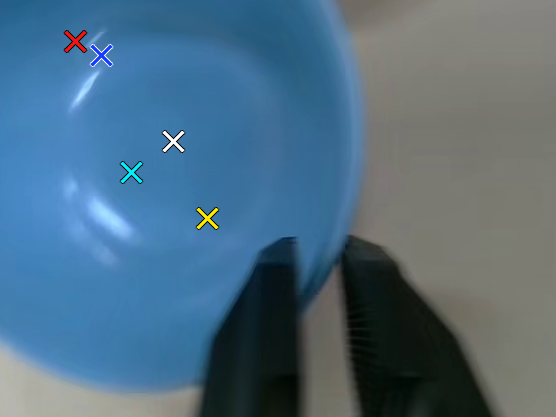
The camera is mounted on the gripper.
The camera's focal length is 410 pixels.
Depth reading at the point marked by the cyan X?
Roughly 0.142 m
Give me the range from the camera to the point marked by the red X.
Roughly 0.129 m
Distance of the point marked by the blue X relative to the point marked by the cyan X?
Roughly 0.039 m
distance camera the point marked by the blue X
Roughly 0.131 m
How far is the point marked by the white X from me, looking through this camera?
Roughly 0.136 m
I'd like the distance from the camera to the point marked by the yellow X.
Roughly 0.136 m
